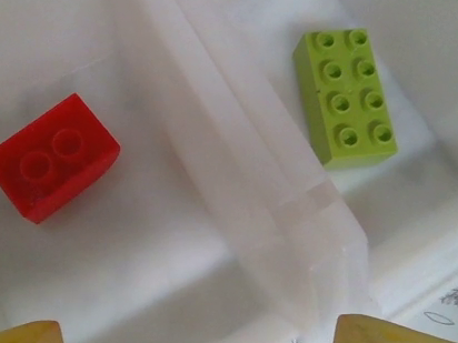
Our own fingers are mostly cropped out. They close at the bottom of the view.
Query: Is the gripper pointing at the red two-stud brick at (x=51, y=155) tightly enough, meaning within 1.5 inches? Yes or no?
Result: No.
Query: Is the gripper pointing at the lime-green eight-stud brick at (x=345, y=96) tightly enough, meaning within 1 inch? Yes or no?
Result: No.
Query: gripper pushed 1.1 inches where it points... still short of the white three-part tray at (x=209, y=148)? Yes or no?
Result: Yes.
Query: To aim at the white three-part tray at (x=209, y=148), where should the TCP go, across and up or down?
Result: Right: 0.2 inches and up: 0.7 inches.
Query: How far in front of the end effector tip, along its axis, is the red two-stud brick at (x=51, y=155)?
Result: About 3.7 inches.
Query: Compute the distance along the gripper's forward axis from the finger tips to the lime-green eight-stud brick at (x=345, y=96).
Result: About 4.8 inches.
